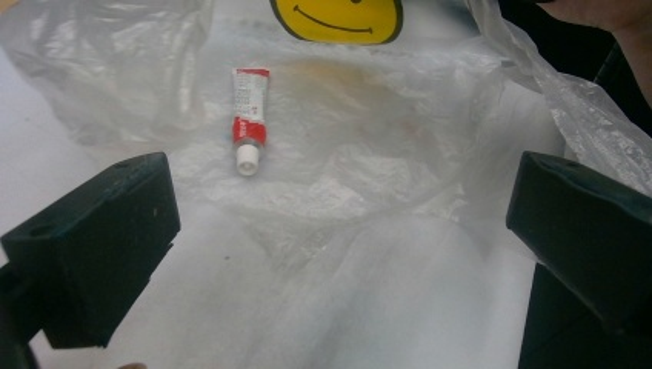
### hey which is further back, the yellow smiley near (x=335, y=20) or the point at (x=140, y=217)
The yellow smiley near (x=335, y=20)

